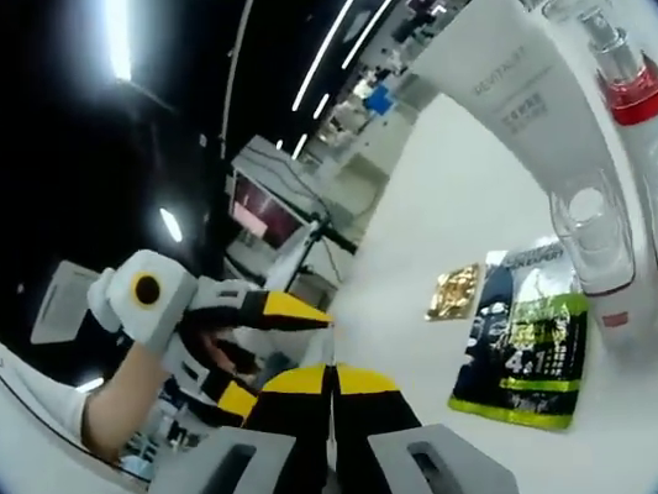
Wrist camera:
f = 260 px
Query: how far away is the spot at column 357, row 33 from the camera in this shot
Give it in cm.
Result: 371.5 cm
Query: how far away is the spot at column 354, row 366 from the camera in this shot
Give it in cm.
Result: 36.2 cm
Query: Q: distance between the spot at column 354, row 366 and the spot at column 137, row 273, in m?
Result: 0.316 m
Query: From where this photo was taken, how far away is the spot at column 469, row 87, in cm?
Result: 8.2 cm
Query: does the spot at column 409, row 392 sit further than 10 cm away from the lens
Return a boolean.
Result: True
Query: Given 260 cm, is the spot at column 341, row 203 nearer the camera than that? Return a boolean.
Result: False
